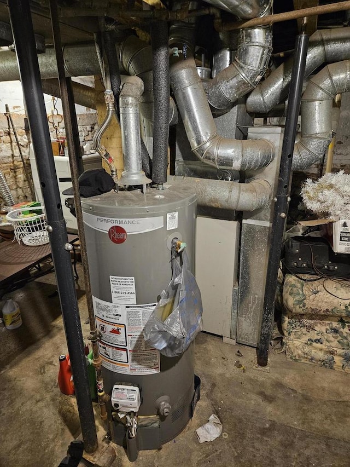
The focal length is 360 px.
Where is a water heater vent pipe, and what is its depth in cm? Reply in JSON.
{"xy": [131, 132], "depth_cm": 144.9}
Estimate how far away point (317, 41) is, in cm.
168.2
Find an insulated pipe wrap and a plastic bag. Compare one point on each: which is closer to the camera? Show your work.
Insulated pipe wrap: pixel (161, 100), depth ≈ 150.3 cm
Plastic bag: pixel (176, 311), depth ≈ 133.1 cm
Compare the depths: 133.1 < 150.3
Answer: plastic bag
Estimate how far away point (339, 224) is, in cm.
176.7
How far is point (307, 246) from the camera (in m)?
1.941
